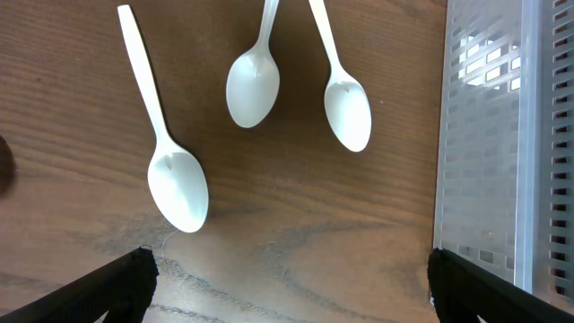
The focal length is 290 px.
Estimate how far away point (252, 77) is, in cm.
21.0
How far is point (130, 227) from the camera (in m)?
0.198
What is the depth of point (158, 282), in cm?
19.9
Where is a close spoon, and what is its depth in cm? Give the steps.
Position in the image: (176, 178)
Endpoints: (124, 42), (195, 230)
Size in the image = √((195 - 124)² + (230 - 42)²) = 201 px
True size ≈ 14.3 cm
Depth = focal length · true size / size in the image = 290 · 14.3 / 201 = 20.6 cm
